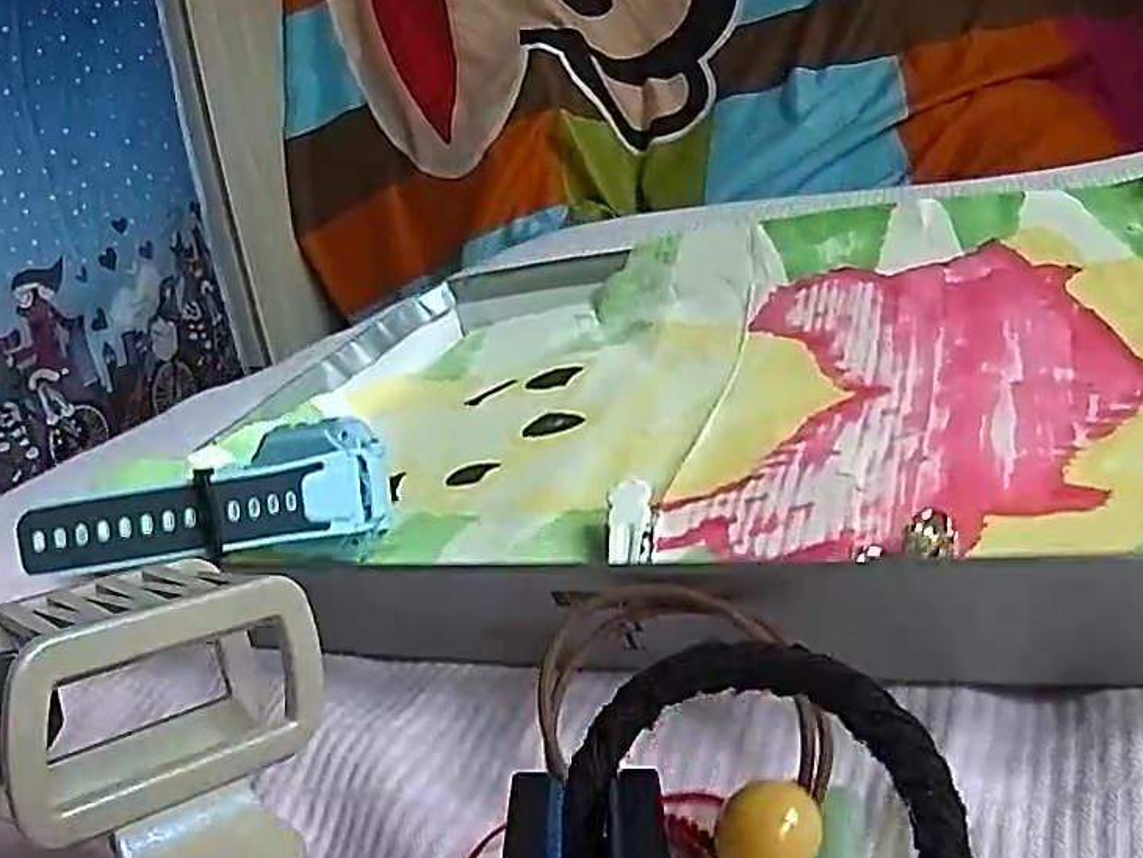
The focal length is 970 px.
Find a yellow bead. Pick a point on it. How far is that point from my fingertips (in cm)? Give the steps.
Where the fingertips would meet: pixel (571, 822), depth ≈ 12.9 cm
Yellow bead: pixel (771, 825), depth ≈ 15.0 cm
Ahead = object depth - fingertip depth = 15.0 - 12.9 = 2.1 cm
Right of the fingertips ≈ 3.3 cm
Down from the fingertips ≈ 0.7 cm
Total distance = √(ahead² + right² + down²) = √(2.1² + 3.3² + 0.7²) = 4.0 cm
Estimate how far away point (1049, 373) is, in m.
0.279
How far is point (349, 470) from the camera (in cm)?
26.7
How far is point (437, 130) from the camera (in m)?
1.295
